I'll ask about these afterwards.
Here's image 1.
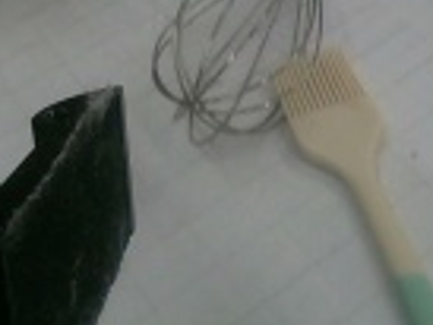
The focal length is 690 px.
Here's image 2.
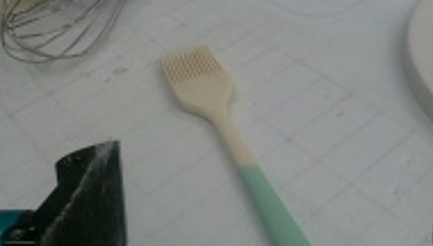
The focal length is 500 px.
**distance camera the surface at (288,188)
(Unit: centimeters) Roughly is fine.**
22 cm

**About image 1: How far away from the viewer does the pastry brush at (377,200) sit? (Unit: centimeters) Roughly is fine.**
22 cm

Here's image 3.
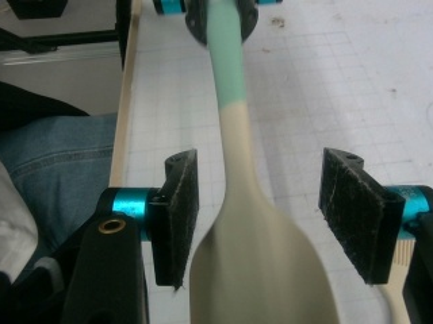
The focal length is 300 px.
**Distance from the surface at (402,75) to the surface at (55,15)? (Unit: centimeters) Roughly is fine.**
177 cm

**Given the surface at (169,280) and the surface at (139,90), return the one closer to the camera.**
the surface at (169,280)

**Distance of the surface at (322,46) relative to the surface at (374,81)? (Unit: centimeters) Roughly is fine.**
7 cm

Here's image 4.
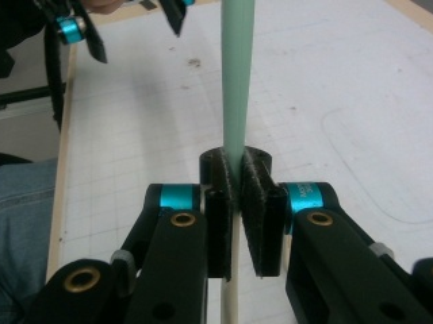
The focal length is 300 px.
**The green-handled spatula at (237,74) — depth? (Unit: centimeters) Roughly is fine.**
8 cm

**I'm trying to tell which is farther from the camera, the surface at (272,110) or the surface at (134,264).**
the surface at (272,110)

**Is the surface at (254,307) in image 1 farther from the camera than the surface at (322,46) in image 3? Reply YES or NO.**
NO

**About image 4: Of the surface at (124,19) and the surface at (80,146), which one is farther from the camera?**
the surface at (124,19)

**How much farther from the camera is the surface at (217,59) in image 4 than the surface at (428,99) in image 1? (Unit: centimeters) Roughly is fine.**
16 cm

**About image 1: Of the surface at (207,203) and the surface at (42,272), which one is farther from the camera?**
the surface at (207,203)

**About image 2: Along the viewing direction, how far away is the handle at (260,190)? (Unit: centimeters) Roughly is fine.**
22 cm

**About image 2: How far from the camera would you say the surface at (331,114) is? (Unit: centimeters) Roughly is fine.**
25 cm

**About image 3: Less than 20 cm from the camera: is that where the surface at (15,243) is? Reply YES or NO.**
NO

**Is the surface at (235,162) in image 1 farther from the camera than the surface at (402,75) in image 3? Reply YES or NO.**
NO

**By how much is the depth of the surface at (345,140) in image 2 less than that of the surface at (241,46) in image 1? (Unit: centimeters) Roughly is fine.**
4 cm

